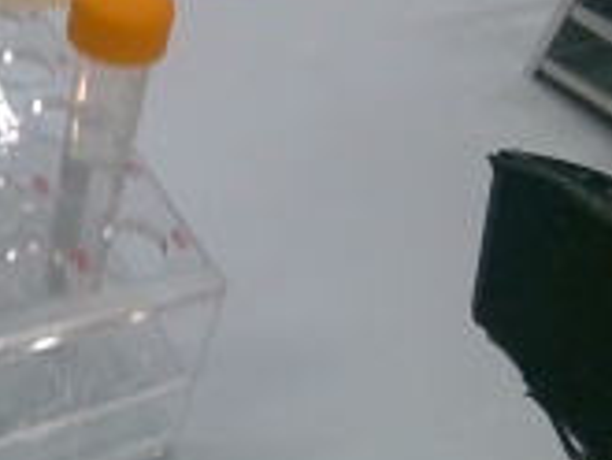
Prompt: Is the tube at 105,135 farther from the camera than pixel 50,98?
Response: No

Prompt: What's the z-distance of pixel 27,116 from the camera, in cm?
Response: 19.8

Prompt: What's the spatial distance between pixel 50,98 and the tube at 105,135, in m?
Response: 0.048

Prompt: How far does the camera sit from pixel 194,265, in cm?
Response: 17.8

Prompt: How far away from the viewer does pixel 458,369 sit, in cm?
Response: 27.8

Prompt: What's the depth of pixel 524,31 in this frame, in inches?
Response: 18.3

